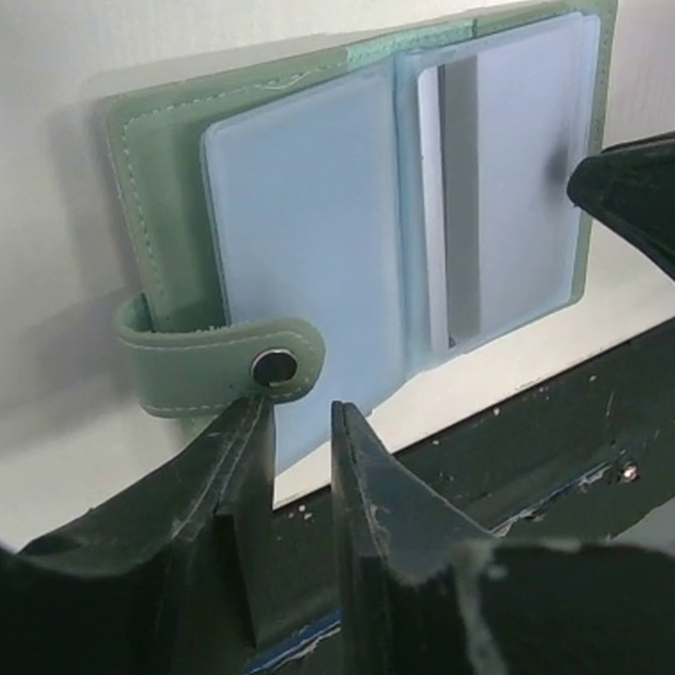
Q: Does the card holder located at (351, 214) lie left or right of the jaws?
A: Looks like right.
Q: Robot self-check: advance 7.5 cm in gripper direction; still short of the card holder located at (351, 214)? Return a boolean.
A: False
